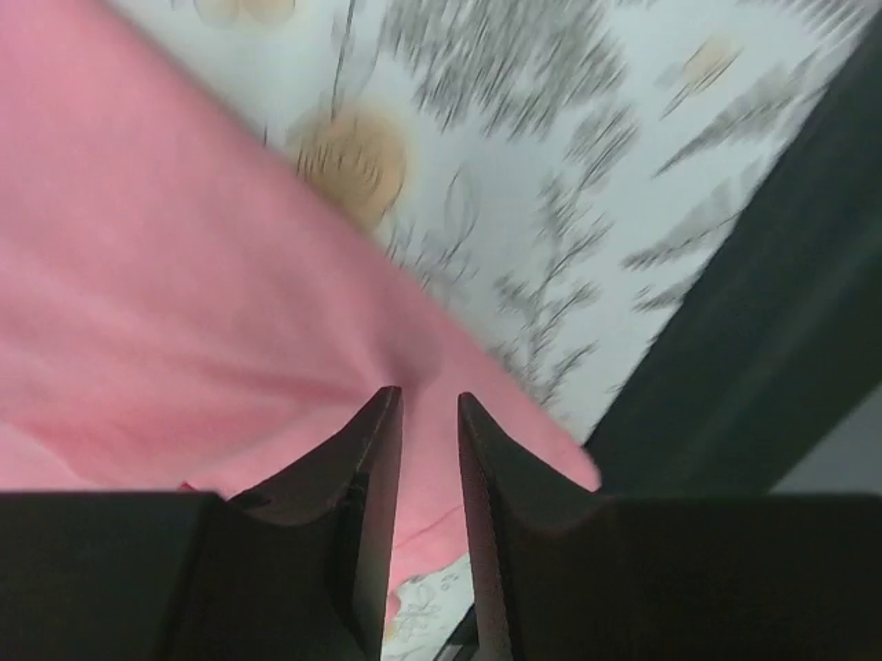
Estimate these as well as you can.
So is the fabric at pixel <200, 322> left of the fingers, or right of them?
The fabric at pixel <200, 322>? left.

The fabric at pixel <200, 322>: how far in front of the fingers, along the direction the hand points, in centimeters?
1.4 centimeters ahead.

